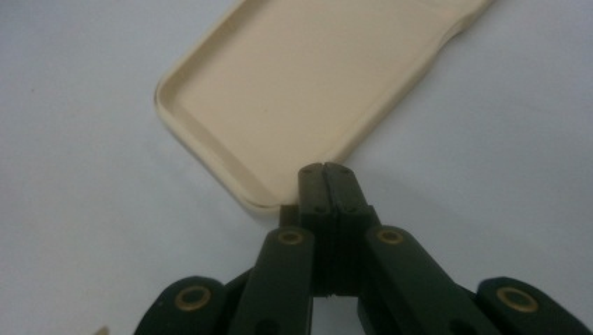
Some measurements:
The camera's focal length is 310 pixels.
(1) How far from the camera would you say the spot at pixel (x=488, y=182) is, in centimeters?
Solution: 10.7
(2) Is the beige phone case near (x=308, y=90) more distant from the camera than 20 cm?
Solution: no
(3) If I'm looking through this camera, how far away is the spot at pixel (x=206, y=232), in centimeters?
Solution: 12.3
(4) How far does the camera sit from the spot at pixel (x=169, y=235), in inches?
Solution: 4.9
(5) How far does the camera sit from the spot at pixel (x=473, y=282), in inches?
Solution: 3.9
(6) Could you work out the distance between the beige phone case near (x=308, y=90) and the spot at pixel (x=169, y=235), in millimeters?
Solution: 84
